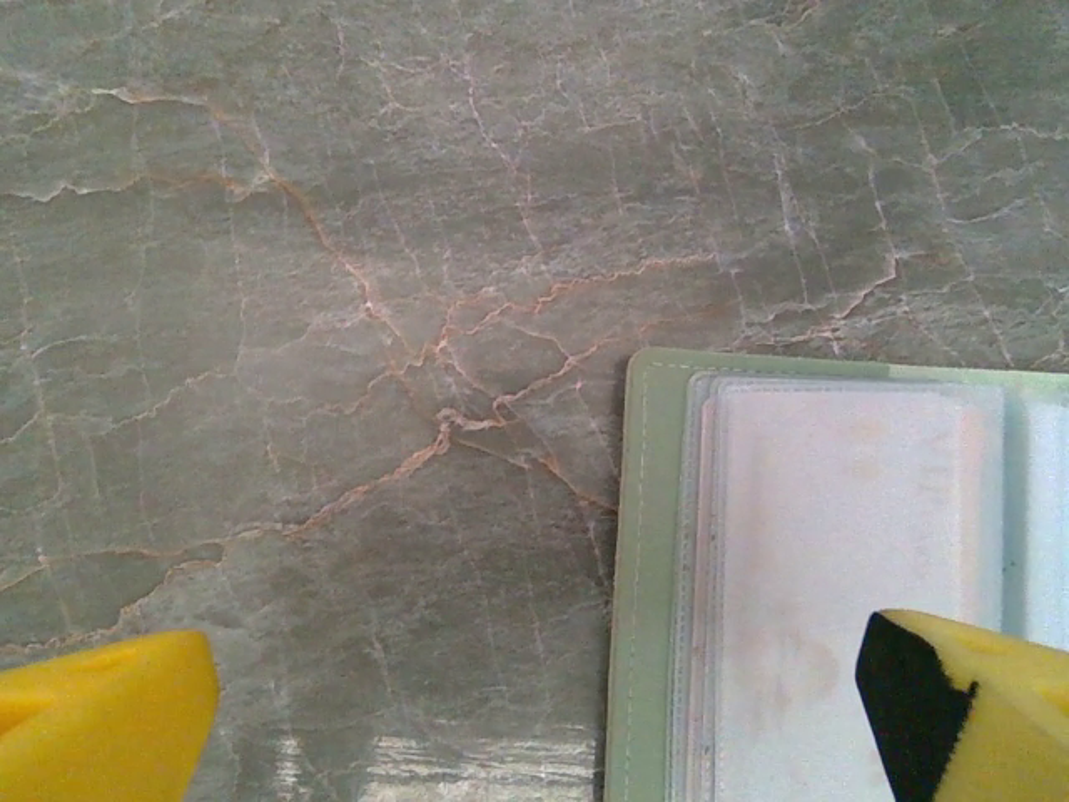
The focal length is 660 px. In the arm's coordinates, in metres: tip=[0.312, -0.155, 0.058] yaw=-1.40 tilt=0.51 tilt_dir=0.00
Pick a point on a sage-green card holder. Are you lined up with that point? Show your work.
Sage-green card holder: pixel (799, 493)
Spot straight below the gripper: (515, 576)
Gap right in the image: about 0.062 m
Gap up in the image: about 0.017 m
Image right, in the arm's axes = (cos(yaw), sin(yaw)) = (cos(-1.40), sin(-1.40)) = (0.170, -0.985)
Image up, in the arm's axes = (-sin(yaw), cos(yaw)) = (0.985, 0.170)
Move = gap right * image right + gap up * image up = 0.062 * (0.170, -0.985) + 0.017 * (0.985, 0.170) = (0.027, -0.058) m
Goal = tip + move = (0.312, -0.155) + (0.027, -0.058) = (0.339, -0.213) m
Distance to move = sqrt(0.027^2 + (-0.058)^2) = 0.064 m
Lined up (within 0.02 m)? 0.064 >= 0.02, so no
